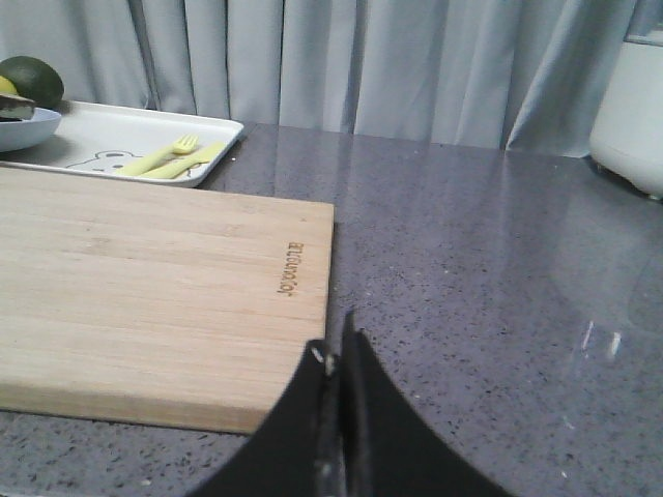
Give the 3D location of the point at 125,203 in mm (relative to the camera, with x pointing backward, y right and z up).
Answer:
(-378, -149, 24)

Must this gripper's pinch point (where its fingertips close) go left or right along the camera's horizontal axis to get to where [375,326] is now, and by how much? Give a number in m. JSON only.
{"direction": "right", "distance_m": 0.024}

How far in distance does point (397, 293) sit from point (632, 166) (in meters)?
0.410

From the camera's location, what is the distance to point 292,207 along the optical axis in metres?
0.407

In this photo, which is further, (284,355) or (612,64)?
(612,64)

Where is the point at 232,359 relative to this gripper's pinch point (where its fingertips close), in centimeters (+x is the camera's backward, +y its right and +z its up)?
(-11.5, -4.6, -2.4)

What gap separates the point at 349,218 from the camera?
1.461 ft

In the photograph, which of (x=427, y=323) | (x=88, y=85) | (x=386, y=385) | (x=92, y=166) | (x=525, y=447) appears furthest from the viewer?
(x=88, y=85)

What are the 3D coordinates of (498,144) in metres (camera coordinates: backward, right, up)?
(-0.749, 0.249, 0.135)

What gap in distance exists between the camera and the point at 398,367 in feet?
0.869

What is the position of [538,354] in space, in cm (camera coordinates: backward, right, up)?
(-28.9, 11.8, -6.6)

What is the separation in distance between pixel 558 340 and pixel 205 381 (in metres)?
0.209

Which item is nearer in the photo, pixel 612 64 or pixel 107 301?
pixel 107 301

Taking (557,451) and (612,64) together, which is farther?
(612,64)

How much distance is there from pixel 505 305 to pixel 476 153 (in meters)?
0.424

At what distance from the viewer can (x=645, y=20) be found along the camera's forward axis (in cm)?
64.9

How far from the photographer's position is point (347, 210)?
0.463 metres

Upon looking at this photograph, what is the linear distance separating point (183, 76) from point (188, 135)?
0.194 m

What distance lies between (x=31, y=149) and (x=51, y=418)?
0.388 metres

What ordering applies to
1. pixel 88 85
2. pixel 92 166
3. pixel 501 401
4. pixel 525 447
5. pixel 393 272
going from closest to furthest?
pixel 525 447, pixel 501 401, pixel 393 272, pixel 92 166, pixel 88 85

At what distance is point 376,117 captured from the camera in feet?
2.431

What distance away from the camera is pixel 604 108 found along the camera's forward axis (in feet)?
2.125

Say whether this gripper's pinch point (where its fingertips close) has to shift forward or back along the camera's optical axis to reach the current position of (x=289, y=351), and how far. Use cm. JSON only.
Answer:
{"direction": "forward", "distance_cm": 12.4}

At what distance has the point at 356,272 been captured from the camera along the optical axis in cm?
35.5

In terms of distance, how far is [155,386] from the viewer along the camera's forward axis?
0.698 ft

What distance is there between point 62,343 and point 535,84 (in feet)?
2.199

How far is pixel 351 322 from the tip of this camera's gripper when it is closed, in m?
0.170
